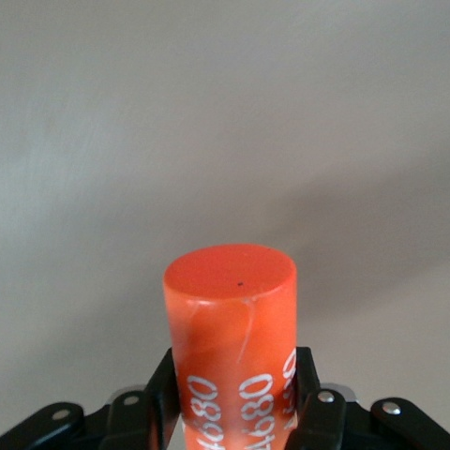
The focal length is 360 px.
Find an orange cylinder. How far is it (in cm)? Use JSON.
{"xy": [229, 292], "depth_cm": 11.1}
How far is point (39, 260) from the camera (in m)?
0.20
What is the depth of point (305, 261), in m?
0.21
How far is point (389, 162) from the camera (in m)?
0.19
